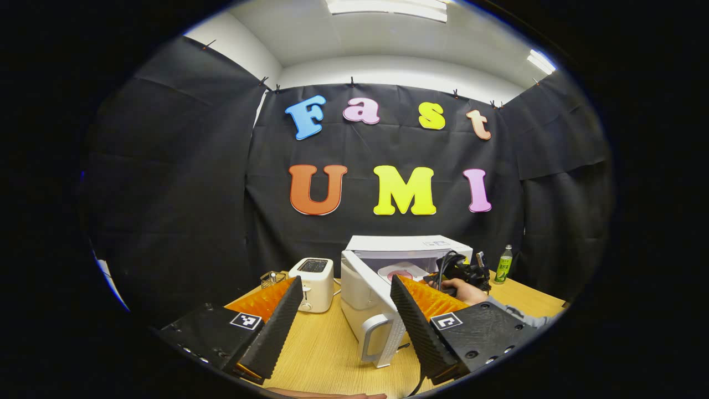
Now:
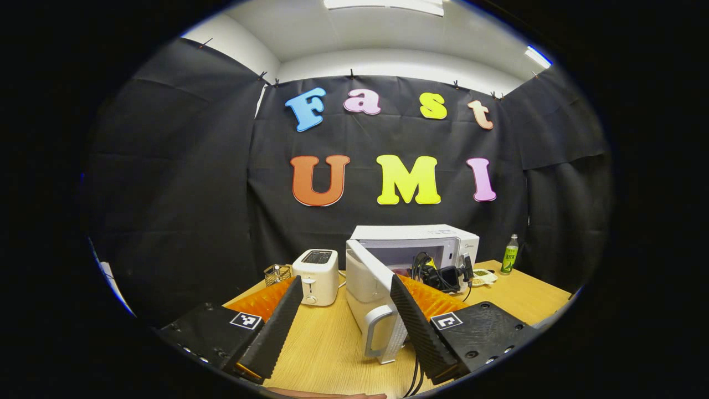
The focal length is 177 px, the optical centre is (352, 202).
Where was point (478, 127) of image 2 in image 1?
[476, 137]
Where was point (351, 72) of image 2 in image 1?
[351, 80]
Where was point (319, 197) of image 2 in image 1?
[316, 205]
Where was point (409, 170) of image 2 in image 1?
[405, 181]
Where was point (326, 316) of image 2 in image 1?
[321, 322]
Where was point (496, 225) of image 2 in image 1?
[490, 236]
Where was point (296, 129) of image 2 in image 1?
[295, 137]
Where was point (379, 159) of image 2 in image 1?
[376, 170]
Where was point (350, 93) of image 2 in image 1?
[350, 102]
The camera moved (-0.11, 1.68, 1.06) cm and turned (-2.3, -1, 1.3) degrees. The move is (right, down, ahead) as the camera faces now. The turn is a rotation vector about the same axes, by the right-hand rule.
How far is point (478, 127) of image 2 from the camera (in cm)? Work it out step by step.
In image 1: (476, 137)
Lens distortion: too large to triangulate
Estimated depth ≈ 80.8 cm
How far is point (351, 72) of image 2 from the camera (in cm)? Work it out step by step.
In image 1: (351, 80)
Lens distortion: too large to triangulate
Estimated depth ≈ 87.2 cm
